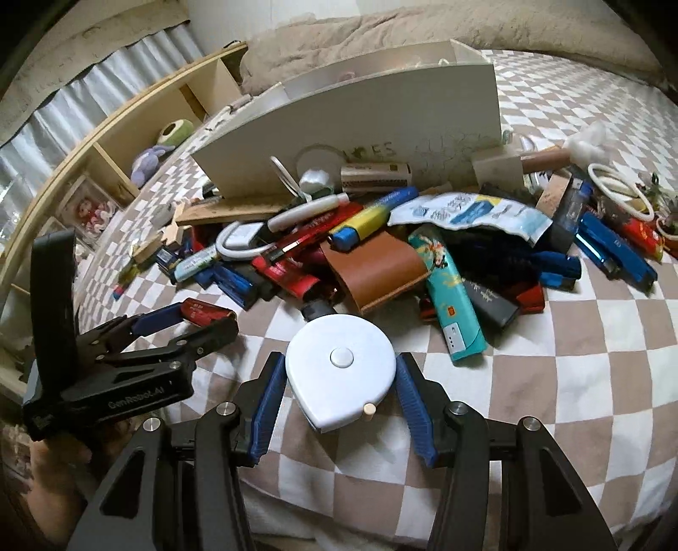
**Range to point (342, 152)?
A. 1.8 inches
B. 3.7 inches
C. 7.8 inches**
C.

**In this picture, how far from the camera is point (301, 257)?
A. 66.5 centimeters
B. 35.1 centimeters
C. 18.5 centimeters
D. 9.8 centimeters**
C.

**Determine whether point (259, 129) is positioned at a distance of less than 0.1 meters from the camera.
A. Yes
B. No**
B.

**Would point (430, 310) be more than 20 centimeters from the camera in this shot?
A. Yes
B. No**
B.

